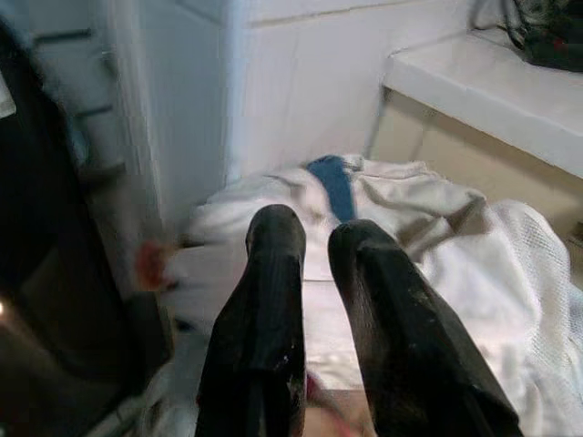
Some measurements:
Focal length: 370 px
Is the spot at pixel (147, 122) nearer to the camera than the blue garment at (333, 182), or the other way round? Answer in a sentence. Looking at the blue garment at (333, 182) and the spot at pixel (147, 122), what sits nearer the lens is the blue garment at (333, 182).
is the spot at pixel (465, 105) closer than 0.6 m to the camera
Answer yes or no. Yes.
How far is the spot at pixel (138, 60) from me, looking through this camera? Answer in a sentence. The depth at the spot at pixel (138, 60) is 0.324 m.
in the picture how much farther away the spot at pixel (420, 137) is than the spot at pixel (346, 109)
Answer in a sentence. From the camera, the spot at pixel (420, 137) is more distant than the spot at pixel (346, 109) by 0.077 m.
